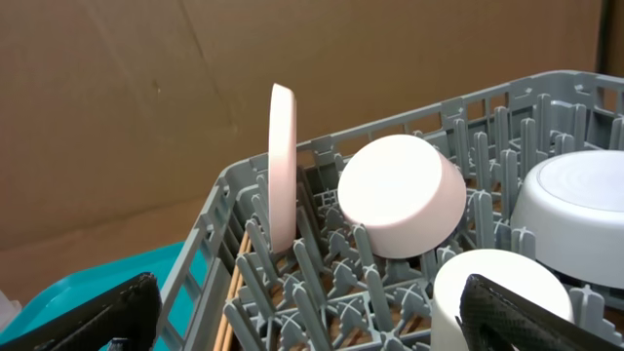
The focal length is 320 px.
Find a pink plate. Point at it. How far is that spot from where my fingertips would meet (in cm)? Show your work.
Where the fingertips would meet: at (308, 290), depth: about 9.5 cm
Pink plate: at (283, 167), depth: about 26.7 cm
Forward = object depth - fingertip depth = 26.7 - 9.5 = 17.2 cm
Right of the fingertips: about -2.2 cm
Down from the fingertips: about -4.1 cm
Total distance = sqrt(forward^2 + right^2 + down^2) = sqrt(17.2^2 + (-2.2)^2 + (-4.1)^2) = 17.8 cm
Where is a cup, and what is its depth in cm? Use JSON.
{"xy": [536, 278], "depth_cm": 14.9}
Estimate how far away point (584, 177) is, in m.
0.230
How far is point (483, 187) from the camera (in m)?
0.368
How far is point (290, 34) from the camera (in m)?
0.526
